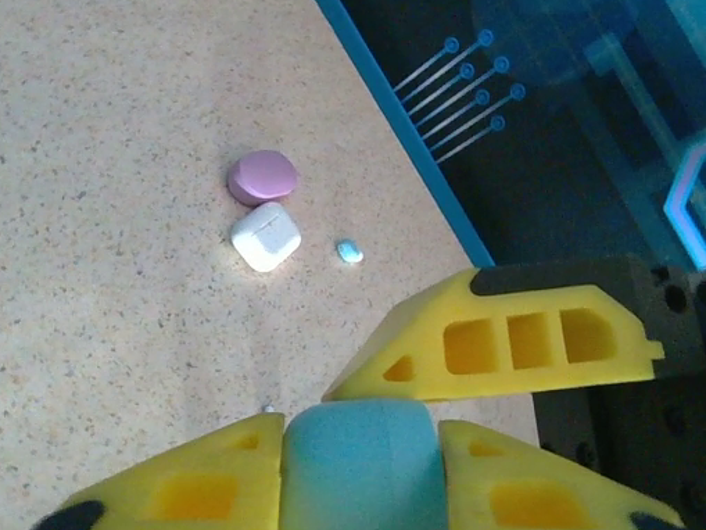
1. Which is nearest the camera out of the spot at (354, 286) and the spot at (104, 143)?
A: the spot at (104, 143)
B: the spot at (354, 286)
A
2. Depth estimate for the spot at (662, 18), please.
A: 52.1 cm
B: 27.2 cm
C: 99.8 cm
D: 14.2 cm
A
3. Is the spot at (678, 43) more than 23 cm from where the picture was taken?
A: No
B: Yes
B
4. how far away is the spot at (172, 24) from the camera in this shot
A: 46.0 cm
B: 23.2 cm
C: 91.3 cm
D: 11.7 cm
A
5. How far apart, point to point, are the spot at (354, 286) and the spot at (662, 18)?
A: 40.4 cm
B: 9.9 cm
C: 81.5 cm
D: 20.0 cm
A
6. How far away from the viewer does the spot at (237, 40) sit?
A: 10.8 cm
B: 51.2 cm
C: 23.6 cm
B
